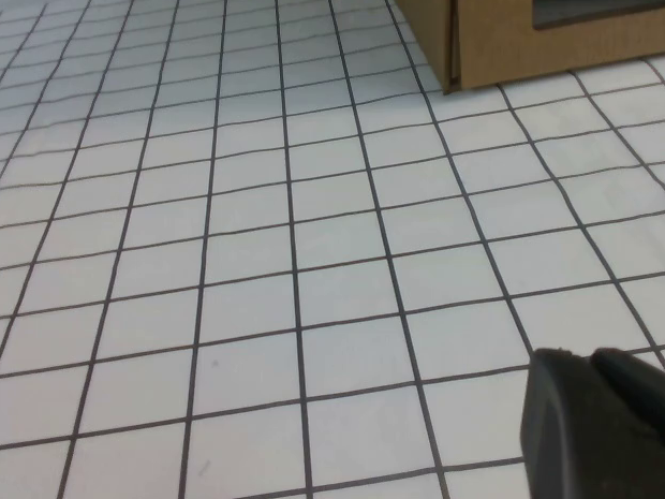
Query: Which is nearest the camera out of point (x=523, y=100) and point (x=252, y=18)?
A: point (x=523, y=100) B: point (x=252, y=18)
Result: A: point (x=523, y=100)
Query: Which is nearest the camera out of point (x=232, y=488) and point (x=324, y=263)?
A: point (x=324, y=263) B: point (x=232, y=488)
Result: B: point (x=232, y=488)
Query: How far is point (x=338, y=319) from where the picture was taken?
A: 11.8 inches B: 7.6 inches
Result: A: 11.8 inches
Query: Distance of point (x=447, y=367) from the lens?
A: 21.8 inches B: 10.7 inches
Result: B: 10.7 inches
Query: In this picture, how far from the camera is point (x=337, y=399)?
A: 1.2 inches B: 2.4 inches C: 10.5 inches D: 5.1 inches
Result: C: 10.5 inches
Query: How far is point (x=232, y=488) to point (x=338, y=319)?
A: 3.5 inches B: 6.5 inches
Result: A: 3.5 inches
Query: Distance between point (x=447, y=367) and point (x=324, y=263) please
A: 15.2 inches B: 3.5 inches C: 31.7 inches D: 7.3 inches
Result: B: 3.5 inches
